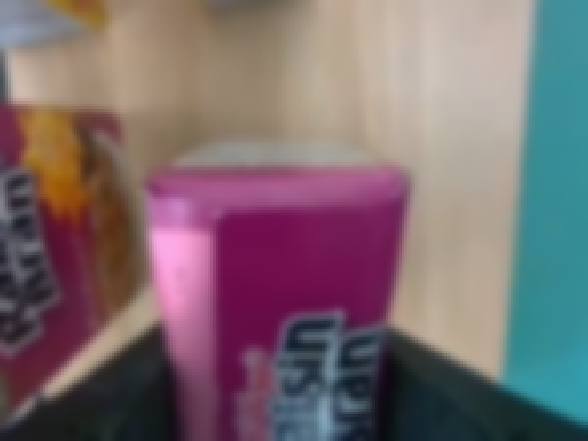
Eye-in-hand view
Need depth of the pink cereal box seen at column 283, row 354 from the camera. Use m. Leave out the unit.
0.078
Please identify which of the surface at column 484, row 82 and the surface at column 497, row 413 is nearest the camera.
surface at column 497, row 413
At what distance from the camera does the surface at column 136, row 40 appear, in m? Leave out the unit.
0.192
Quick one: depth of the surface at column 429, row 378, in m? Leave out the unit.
0.077
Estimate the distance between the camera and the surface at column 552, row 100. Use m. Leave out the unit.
0.238
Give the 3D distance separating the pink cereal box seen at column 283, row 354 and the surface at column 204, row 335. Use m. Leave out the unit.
0.013
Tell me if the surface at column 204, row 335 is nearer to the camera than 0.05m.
No.
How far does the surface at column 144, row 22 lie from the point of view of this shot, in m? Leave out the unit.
0.191
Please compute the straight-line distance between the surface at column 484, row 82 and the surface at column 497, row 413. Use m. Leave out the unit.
0.152
